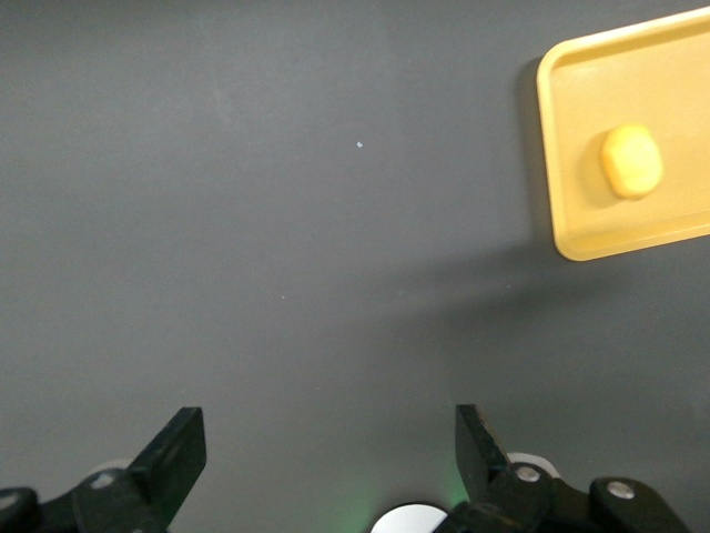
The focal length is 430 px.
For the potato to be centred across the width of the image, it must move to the left.
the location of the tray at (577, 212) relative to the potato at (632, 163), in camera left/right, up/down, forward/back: 3 centimeters to the left, 5 centimeters down and 7 centimeters forward
